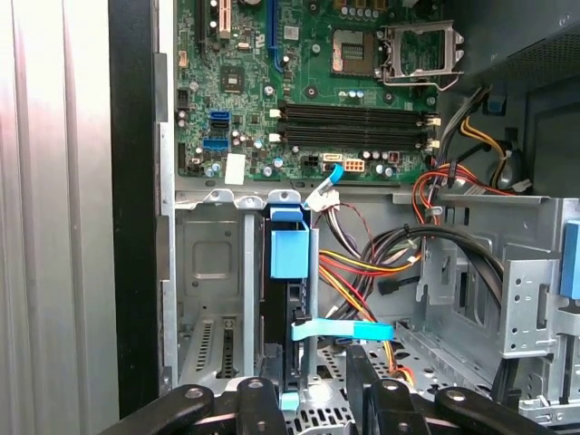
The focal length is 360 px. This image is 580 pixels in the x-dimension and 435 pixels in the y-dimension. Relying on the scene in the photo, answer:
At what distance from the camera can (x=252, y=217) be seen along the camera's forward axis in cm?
19.3

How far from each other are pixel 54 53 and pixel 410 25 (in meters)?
0.32

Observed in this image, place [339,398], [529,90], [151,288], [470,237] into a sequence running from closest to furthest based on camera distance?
[151,288] < [339,398] < [470,237] < [529,90]

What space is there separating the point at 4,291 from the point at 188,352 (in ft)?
0.63

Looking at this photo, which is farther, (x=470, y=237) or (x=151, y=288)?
(x=470, y=237)

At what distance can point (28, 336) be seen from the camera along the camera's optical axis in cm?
32.6

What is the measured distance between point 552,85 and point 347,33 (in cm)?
20.5

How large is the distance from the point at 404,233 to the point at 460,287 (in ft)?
0.38

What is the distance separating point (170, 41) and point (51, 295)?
0.900 ft

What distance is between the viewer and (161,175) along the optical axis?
0.563 ft

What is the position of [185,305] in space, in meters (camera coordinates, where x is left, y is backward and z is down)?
(0.100, -0.341, 0.080)

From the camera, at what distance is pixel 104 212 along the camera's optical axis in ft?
1.08

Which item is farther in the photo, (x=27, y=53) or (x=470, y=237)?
(x=27, y=53)

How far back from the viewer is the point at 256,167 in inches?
12.86

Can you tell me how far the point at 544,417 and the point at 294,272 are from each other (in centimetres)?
18.0

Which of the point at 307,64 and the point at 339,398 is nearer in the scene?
the point at 339,398

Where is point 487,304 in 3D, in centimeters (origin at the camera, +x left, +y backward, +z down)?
(-15.4, -27.8, 6.5)

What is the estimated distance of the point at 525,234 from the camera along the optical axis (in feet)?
0.80

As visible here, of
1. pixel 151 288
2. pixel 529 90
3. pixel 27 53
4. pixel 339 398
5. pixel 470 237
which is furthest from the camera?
pixel 529 90

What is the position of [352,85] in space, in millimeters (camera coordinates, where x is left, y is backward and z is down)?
(-58, -334, -128)

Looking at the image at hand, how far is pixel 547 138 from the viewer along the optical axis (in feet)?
1.14

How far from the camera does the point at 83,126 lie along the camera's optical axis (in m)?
0.32

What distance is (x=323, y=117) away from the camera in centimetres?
32.6
